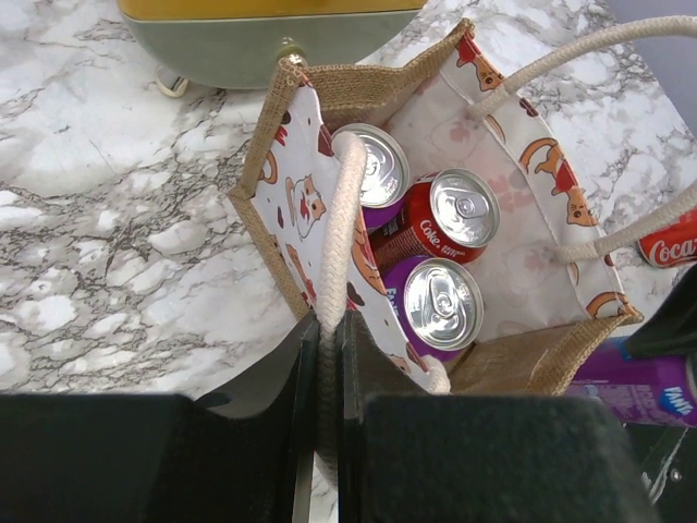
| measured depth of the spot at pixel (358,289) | 21 centimeters |
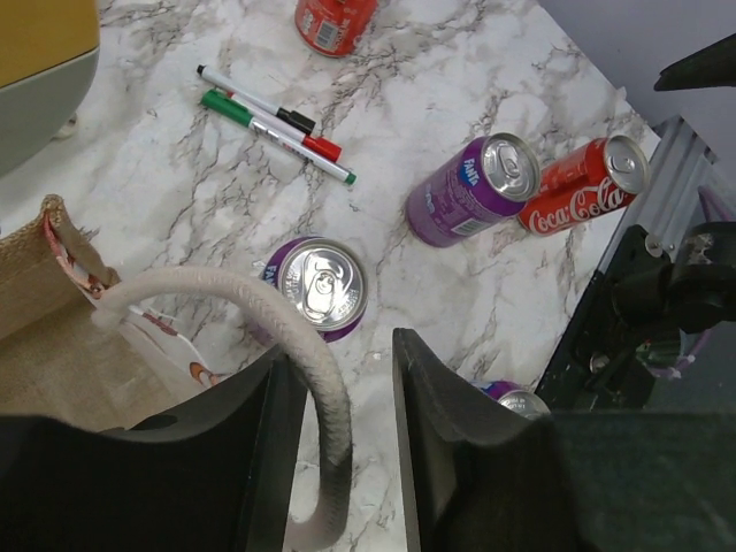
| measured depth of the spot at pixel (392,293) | 40 centimeters |
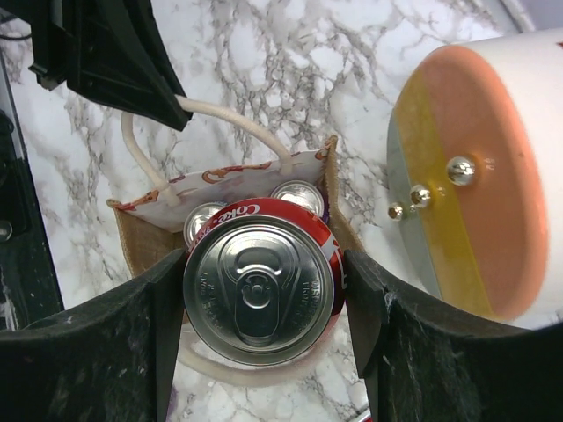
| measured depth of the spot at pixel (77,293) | 45 centimeters |
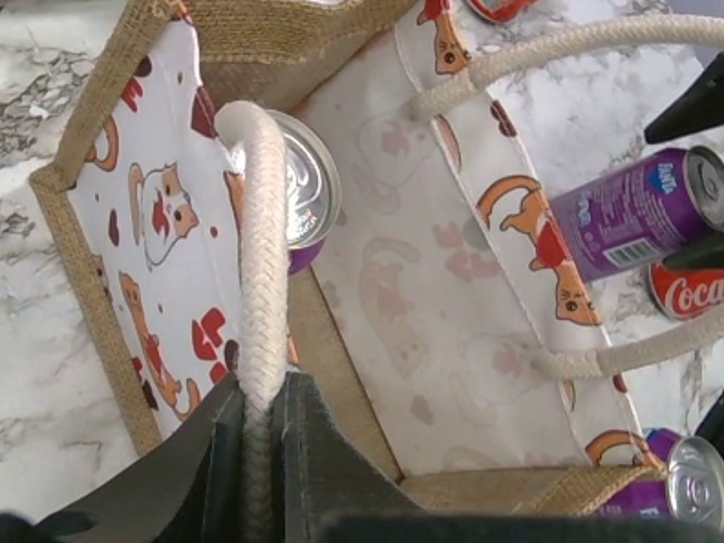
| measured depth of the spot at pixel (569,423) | 30 centimeters |
